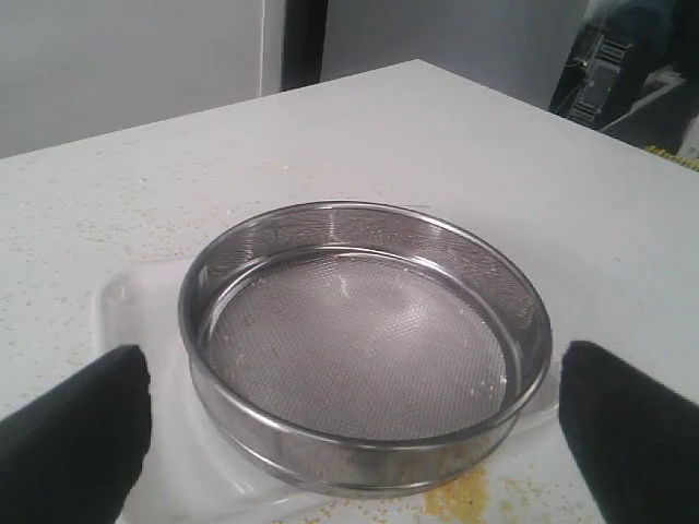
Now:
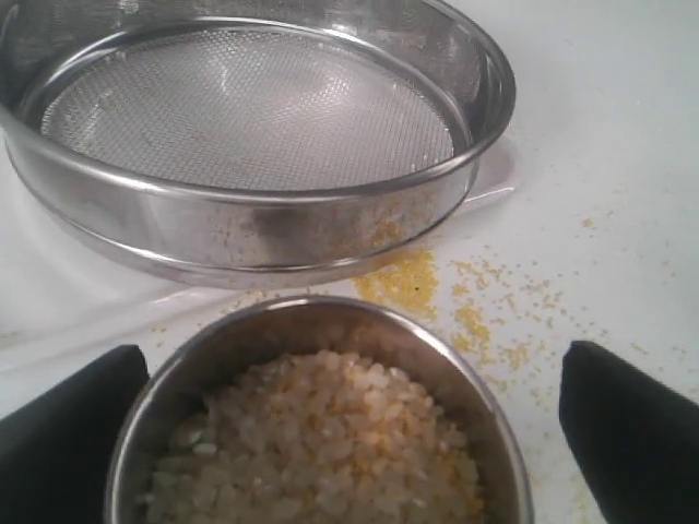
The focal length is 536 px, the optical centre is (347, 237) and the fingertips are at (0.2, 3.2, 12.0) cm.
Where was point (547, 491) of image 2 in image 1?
out of view
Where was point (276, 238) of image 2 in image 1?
[368, 468]
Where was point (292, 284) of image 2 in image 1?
[376, 497]
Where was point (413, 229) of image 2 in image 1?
[468, 459]
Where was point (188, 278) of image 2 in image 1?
[302, 486]
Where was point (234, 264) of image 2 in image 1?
[334, 481]
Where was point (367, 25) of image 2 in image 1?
[444, 257]
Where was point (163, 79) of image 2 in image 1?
[289, 300]
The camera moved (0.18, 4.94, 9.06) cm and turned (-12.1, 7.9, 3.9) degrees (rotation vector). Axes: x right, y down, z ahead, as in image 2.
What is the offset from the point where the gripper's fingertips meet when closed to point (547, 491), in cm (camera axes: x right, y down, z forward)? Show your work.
In image 1: out of view, so can't triangulate
Estimated depth ≈ 16.6 cm
Right of the camera = (x − centre x) × depth ÷ focal length = (547 − 347) × 16.6 ÷ 536 = 6.2 cm
Down from the camera = (y − centre y) × depth ÷ focal length = (491 − 237) × 16.6 ÷ 536 = 7.9 cm
Offset = (right, down, depth) − fingertips = (6.2, 7.9, 16.6) − (0.2, 3.2, 12.0) = (6.0, 4.7, 4.6) cm
Between the fingers? no
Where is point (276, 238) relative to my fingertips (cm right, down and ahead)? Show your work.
In image 1: (368, 468)
Lens distortion: small
Corrected for the turn = (368, 468) rotated by (12.1, -7.9, -3.9) degrees = (306, 344)
Disparity in y = 344 − 238 = 106 px
Pixels from centre = 344 − 237 = 107 px
Depth = (focal length × move down − pixels from centre × move ahead) ÷ disparity = (536 × 4.94 − 107 × 9.06) ÷ 106 = (2647.84 − 969.42) ÷ 106 = 1678.42 ÷ 106 = 15.8 cm
Right of the camera = (x − centre x) × depth ÷ focal length = (276 − 347) × 15.8 ÷ 536 = -2.1 cm
Down from the camera = (y − centre y) × depth ÷ focal length = (238 − 237) × 15.8 ÷ 536 = 0.0 cm
Offset = (right, down, depth) − fingertips = (-2.1, 0.0, 15.8) − (0.2, 3.2, 12.0) = (-2.3, -3.2, 3.8) cm
Between the fingers? no
